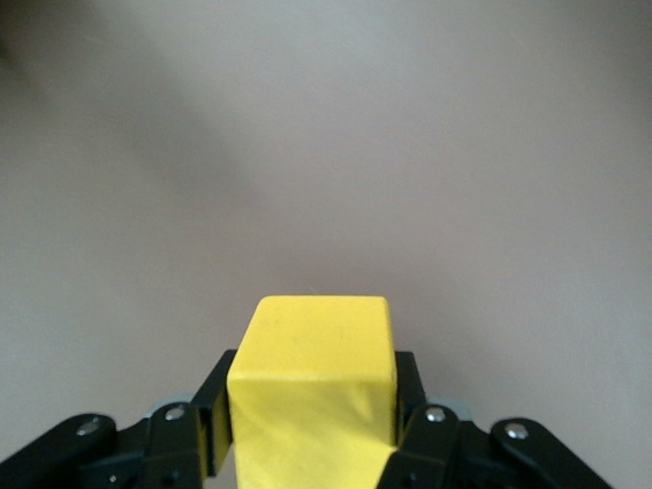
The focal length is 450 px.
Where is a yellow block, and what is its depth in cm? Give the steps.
Position in the image: (313, 370)
Endpoints: (228, 392), (395, 392)
Apparent size = 395 - 228 = 167 px
Physical size ≈ 4.8 cm
Depth = focal length × physical size / apparent size = 450 × 4.8 / 167 = 12.9 cm
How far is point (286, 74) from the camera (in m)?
0.356
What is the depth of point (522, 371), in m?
0.362
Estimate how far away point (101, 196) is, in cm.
38.1
